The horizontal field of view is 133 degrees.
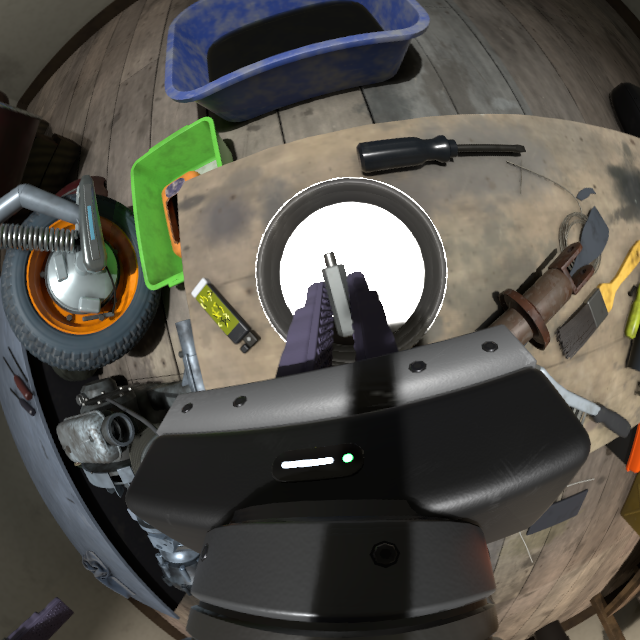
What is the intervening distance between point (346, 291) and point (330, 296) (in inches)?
0.44

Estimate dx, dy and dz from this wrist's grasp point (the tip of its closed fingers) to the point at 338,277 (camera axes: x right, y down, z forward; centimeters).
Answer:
(-0.2, -0.9, -1.3)

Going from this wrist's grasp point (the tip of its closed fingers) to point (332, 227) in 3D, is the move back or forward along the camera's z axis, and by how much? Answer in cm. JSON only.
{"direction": "forward", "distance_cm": 4.5}

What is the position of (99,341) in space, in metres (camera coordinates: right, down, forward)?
(-0.386, 0.038, 0.372)

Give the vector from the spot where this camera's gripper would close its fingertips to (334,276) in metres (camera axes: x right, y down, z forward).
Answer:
(-0.004, -0.009, -0.013)

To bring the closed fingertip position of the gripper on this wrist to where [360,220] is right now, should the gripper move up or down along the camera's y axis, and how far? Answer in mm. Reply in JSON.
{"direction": "up", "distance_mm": 68}

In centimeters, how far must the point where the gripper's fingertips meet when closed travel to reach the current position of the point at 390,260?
7.0

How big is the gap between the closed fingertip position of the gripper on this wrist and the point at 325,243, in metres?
0.069

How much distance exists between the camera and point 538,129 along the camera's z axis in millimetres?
189

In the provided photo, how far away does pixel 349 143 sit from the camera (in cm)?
22.9

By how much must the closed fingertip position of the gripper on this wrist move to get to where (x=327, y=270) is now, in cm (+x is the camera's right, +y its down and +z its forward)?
(-0.9, -1.3, -1.3)

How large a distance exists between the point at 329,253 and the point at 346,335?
0.054m

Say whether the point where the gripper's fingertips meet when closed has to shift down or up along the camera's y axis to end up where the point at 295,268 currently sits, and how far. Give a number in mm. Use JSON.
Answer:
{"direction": "up", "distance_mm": 27}

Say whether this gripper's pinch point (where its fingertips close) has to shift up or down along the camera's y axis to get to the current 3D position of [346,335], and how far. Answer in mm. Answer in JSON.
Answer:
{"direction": "down", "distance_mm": 28}

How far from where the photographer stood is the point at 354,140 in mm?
228

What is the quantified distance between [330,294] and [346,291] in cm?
1.1

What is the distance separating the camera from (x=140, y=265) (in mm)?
454

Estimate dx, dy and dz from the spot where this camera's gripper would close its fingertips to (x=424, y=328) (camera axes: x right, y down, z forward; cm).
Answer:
(6.7, 2.5, 1.6)

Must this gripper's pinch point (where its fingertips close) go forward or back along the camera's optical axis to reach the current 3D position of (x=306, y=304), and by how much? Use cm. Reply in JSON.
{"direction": "back", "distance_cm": 3.3}

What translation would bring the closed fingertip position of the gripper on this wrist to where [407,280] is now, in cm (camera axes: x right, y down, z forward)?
(6.1, -1.6, 4.1)
